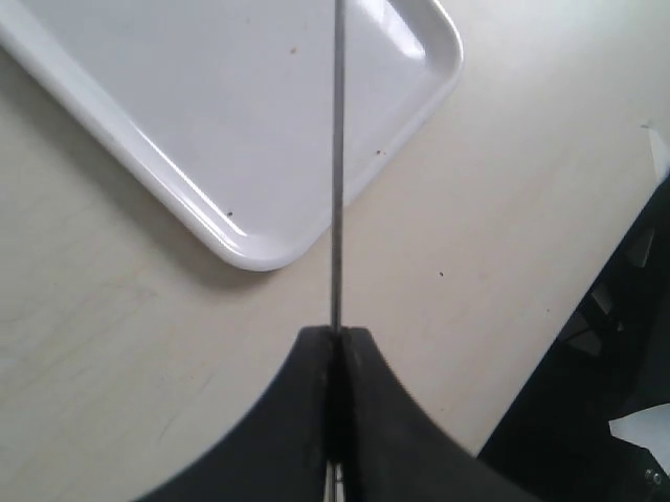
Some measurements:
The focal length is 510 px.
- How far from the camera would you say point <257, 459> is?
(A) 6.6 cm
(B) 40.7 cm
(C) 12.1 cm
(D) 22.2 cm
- A
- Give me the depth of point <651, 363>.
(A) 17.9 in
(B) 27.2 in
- A
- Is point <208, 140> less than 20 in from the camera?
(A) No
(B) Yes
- B
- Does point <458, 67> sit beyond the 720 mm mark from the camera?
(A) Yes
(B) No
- B
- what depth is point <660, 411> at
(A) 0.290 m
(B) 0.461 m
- B
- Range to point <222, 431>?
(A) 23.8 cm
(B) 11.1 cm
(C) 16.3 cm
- A
